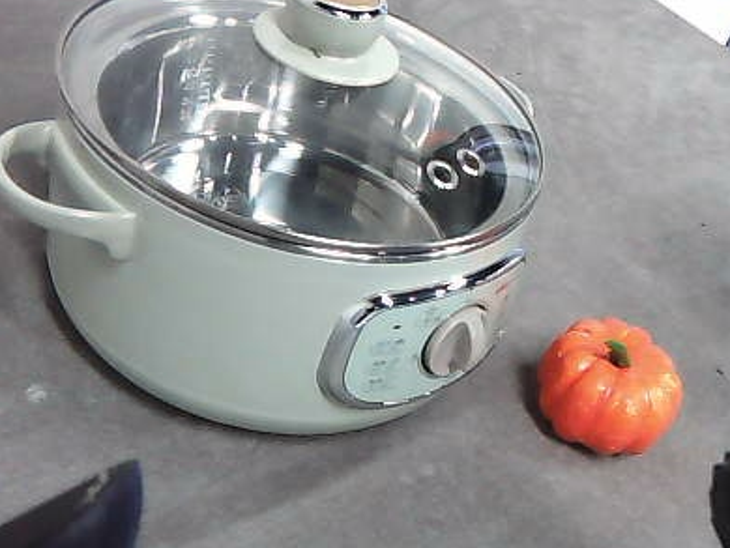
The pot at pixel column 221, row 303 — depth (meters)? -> 0.366 meters.
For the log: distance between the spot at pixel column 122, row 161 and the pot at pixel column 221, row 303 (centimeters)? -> 7.0 centimeters.
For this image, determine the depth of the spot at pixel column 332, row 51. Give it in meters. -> 0.400 meters.
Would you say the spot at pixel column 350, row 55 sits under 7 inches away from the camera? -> No.
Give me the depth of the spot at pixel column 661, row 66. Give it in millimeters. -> 951 millimeters.
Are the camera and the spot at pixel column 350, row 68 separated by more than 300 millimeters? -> Yes.
